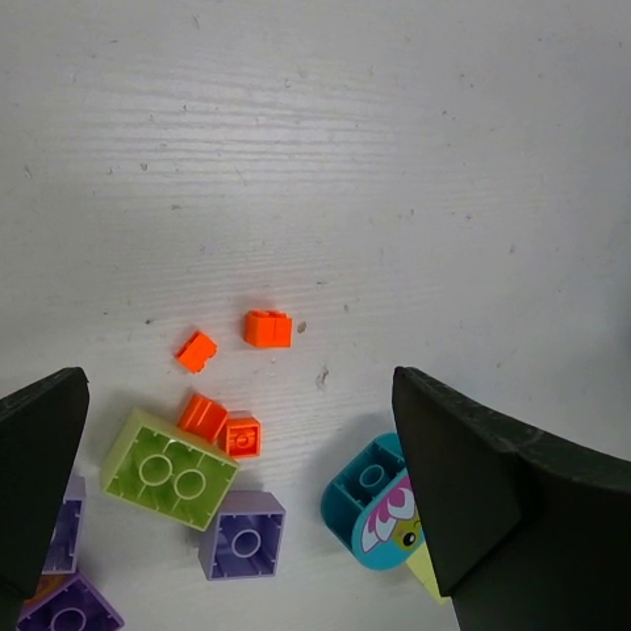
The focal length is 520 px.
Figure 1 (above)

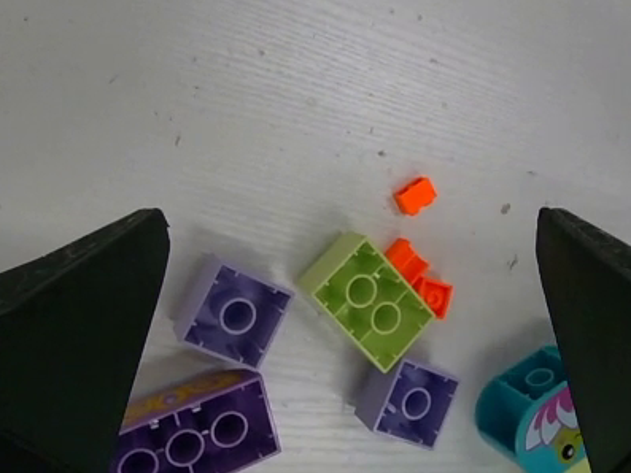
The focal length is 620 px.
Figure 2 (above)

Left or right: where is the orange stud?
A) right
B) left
A) right
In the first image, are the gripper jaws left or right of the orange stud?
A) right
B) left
A) right
